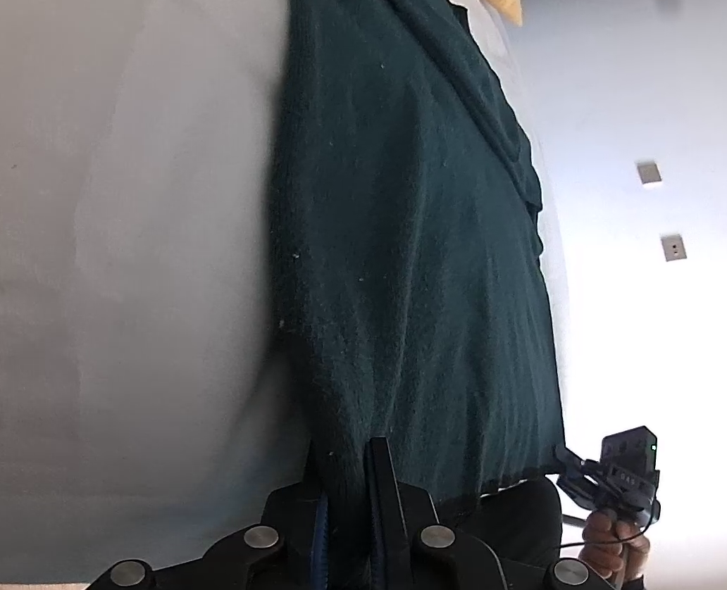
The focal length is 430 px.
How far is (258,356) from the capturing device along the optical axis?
4.36 inches

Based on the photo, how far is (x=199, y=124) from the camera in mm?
104

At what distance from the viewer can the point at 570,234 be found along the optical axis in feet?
5.558

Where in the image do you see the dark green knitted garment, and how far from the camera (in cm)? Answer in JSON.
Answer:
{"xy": [410, 224], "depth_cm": 16.6}

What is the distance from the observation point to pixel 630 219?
1.566m

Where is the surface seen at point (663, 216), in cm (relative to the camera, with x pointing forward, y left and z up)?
(148.8, -125.4, 37.0)

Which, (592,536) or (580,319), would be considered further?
(580,319)

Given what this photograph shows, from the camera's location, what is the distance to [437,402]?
17.8cm

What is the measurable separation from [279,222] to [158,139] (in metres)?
0.041

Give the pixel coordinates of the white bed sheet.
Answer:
[8, 203]

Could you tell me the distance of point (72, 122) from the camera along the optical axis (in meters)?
0.072

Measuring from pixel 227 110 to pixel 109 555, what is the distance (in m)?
0.120

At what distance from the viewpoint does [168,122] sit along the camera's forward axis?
0.095m

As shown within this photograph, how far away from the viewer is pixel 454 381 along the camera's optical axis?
19.4cm

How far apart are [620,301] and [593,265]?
189 millimetres

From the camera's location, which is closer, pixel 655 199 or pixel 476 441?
pixel 476 441

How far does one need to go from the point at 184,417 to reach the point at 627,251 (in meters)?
1.862

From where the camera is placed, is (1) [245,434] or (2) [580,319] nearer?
(1) [245,434]

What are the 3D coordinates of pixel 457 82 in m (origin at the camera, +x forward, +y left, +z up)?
(0.308, -0.073, 0.169)
